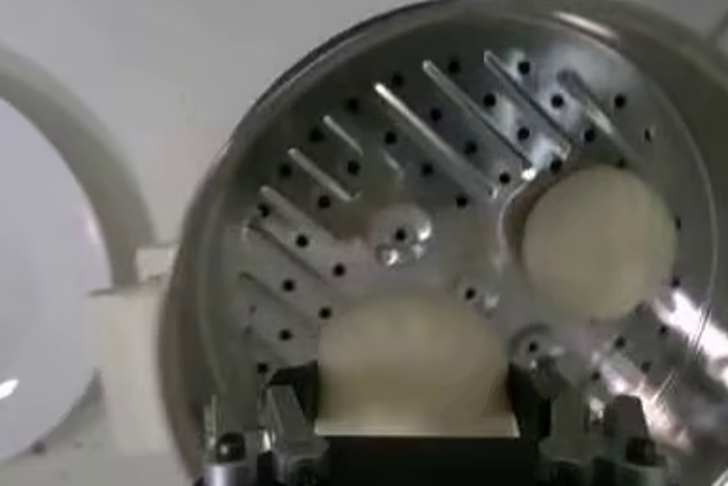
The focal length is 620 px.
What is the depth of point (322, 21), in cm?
42.6
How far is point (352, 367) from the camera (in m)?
0.23
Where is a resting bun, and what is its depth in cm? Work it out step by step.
Pixel: (600, 243)
Edges: (547, 296), (654, 190)
Size in the image = sqrt((654 - 547)^2 + (296 - 190)^2) = 151 px
True size: about 7.3 cm
Depth = focal length * true size / size in the image = 620 * 7.3 / 151 = 30.0 cm
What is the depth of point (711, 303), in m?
0.35
